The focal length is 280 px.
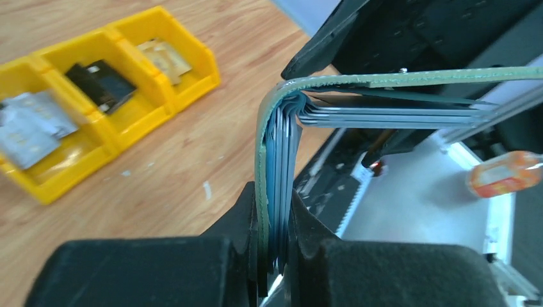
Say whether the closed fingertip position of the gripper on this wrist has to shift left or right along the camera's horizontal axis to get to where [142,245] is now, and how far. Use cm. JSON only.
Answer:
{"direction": "left", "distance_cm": 1.6}

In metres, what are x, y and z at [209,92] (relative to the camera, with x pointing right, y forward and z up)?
(-0.143, 0.585, 0.135)

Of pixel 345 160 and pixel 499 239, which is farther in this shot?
pixel 499 239

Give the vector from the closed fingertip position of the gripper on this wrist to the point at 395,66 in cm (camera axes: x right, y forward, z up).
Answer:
(7.8, 2.8, 7.7)

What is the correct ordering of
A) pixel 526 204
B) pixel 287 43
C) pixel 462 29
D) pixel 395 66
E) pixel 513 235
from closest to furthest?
pixel 462 29, pixel 395 66, pixel 287 43, pixel 513 235, pixel 526 204

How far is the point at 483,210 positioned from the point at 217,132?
2.583 ft

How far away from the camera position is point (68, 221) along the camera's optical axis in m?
0.40

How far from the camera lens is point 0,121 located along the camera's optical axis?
0.39 meters

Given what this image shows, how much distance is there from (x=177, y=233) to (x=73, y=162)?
0.19 meters

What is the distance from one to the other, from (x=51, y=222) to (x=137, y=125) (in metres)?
0.18

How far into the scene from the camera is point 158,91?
0.47 metres

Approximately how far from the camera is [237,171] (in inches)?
21.15

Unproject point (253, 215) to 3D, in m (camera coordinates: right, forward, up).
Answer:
(-0.008, 0.100, -0.021)

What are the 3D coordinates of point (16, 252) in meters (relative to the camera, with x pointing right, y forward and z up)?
(-0.343, 0.361, -0.127)

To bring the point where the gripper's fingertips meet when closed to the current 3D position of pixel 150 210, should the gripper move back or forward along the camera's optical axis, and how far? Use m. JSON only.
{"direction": "forward", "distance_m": 0.297}

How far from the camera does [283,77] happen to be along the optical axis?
0.13m

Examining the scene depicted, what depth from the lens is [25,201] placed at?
386 mm

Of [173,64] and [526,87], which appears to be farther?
[526,87]

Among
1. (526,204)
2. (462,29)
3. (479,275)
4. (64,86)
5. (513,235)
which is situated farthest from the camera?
(526,204)

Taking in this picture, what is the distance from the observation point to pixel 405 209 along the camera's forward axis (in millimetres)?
674

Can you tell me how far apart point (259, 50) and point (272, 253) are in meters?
0.68

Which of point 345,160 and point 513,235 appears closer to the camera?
point 345,160

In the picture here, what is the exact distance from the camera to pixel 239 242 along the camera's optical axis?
0.07 meters

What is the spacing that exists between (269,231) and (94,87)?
1.615 feet

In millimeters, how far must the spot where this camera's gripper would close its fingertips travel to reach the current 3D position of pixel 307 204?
430

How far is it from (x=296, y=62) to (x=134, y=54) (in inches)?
17.07

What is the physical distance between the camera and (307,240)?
7.7cm
